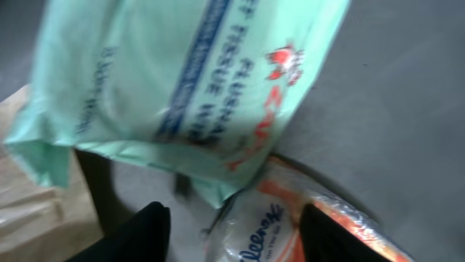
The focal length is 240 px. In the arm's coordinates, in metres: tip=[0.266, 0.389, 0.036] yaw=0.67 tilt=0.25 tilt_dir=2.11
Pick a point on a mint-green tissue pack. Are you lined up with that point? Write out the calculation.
Mint-green tissue pack: at (181, 79)
Going straight down, the gripper lands at: (231, 212)
Offset right in the picture ≈ -0.013 m
Offset up in the picture ≈ 0.053 m
Picture right, in the arm's axes = (cos(yaw), sin(yaw)) = (cos(0.67), sin(0.67)) = (0.784, 0.621)
Picture up, in the arm's axes = (-sin(yaw), cos(yaw)) = (-0.621, 0.784)
Move = offset right × picture right + offset up × picture up = -0.013 × (0.784, 0.621) + 0.053 × (-0.621, 0.784) = (-0.043, 0.033) m
New position = tip + move = (0.266, 0.389) + (-0.043, 0.033) = (0.223, 0.422) m
Distance to move = √((-0.043)² + 0.033²) = 0.054 m
Lined up (within 0.02 m)? 0.054 ≥ 0.02, so no
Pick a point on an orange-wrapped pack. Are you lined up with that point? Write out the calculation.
Orange-wrapped pack: at (290, 218)
Going straight down, the gripper lands at: (231, 212)
Offset right in the picture ≈ 0.025 m
Offset up in the picture ≈ -0.003 m
Picture right, in the arm's axes = (cos(yaw), sin(yaw)) = (cos(0.67), sin(0.67)) = (0.784, 0.621)
Picture up, in the arm's axes = (-sin(yaw), cos(yaw)) = (-0.621, 0.784)
Move = offset right × picture right + offset up × picture up = 0.025 × (0.784, 0.621) + (-0.003) × (-0.621, 0.784) = (0.021, 0.013) m
New position = tip + move = (0.266, 0.389) + (0.021, 0.013) = (0.287, 0.402) m
Distance to move = √(0.021² + 0.013²) = 0.025 m
Lined up (within 0.02 m)? 0.025 ≥ 0.02, so no
